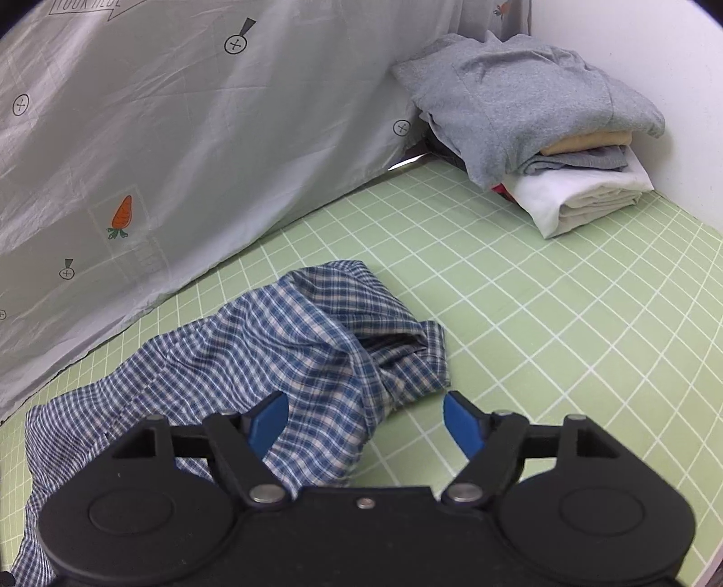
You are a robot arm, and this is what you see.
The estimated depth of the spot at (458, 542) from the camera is 1.7 inches.
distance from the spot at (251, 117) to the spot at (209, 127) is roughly 2.1 inches
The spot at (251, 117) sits 14.1 inches from the camera.
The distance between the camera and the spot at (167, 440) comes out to 2.8 inches.
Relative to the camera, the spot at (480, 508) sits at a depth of 2.1 inches.
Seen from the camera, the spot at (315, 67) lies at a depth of 13.6 inches.
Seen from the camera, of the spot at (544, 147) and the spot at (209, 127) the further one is the spot at (209, 127).
